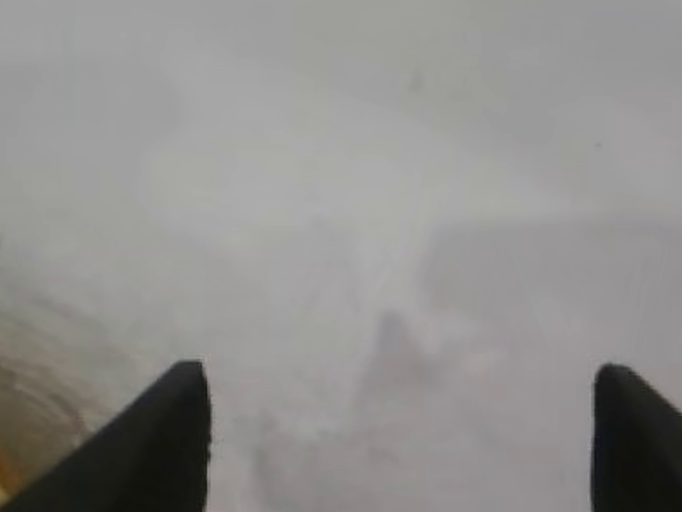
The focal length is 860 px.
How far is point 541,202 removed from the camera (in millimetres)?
231

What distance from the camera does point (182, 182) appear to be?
260 mm

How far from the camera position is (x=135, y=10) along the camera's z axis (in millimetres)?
271

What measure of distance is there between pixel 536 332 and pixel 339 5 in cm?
11.1

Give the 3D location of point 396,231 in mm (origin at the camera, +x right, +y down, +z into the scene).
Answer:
(16, -7, 241)

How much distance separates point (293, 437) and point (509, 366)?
62 millimetres

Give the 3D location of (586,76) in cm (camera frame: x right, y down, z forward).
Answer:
(6.8, -4.9, 23.2)

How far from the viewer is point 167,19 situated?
0.879ft

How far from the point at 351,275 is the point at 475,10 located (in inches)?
3.30

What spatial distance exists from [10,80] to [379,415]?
6.17 inches

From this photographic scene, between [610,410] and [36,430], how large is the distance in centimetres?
19.7

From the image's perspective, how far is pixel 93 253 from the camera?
0.264 meters

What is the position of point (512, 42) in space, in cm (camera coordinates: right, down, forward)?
(4.9, -6.0, 23.9)

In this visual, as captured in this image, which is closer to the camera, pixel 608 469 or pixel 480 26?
pixel 608 469

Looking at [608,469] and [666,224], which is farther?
[666,224]

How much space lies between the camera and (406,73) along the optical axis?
0.806 ft

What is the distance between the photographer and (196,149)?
0.260 metres

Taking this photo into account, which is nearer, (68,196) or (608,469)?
(608,469)

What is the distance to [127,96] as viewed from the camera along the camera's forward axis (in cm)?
26.8

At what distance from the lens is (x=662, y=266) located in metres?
0.221

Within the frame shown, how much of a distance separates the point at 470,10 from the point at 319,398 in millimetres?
118
